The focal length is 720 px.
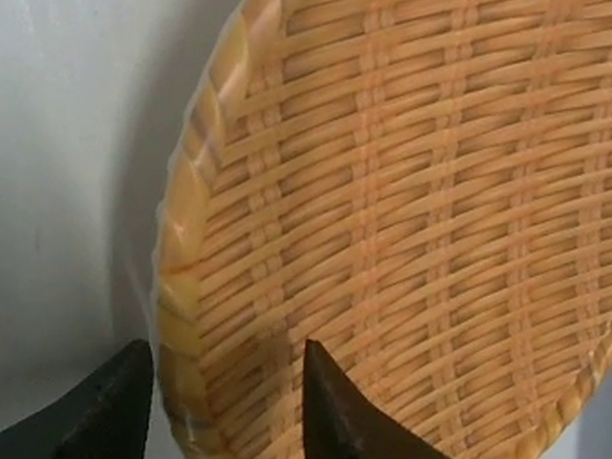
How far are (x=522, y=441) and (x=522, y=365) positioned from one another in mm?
25

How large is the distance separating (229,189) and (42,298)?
0.134ft

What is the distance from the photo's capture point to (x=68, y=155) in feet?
0.409

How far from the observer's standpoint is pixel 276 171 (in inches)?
5.28

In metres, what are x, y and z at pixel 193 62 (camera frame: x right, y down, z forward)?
(-0.021, -0.031, 0.135)

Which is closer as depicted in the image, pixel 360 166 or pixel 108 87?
pixel 108 87

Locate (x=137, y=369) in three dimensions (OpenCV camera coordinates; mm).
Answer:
(-30, 25, 126)

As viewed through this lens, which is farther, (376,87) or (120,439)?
(376,87)

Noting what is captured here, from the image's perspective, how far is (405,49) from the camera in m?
0.146

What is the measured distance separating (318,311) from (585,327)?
10.6cm

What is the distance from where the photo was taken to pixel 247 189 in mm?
130

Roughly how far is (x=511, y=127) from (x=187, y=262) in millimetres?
94

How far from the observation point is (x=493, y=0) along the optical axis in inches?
6.15

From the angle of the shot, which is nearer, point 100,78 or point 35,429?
point 35,429

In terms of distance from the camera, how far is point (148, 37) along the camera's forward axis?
0.420ft

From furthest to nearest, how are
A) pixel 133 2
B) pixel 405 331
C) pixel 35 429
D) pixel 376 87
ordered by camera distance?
1. pixel 405 331
2. pixel 376 87
3. pixel 133 2
4. pixel 35 429

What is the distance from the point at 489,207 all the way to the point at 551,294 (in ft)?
0.138

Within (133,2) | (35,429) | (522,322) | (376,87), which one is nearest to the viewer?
(35,429)

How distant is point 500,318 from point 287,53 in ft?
0.350

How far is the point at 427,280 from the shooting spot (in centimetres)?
17.6

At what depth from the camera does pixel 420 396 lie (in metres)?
0.186

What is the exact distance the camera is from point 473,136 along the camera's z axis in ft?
0.557

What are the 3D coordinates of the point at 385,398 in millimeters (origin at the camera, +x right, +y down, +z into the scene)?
(20, 42, 178)
